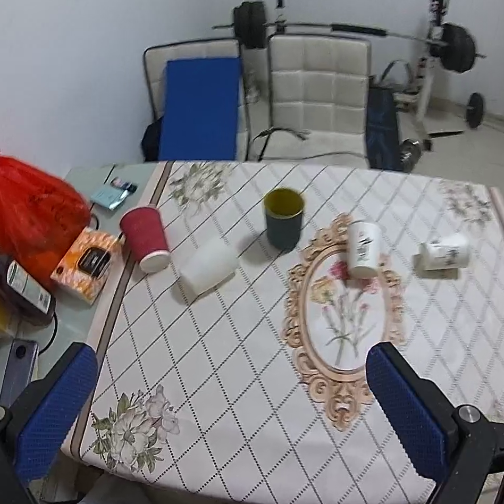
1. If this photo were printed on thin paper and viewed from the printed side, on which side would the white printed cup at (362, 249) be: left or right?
right
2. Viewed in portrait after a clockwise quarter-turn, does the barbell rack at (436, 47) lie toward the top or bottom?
bottom
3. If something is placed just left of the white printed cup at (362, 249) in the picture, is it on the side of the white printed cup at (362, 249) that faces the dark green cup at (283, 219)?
yes
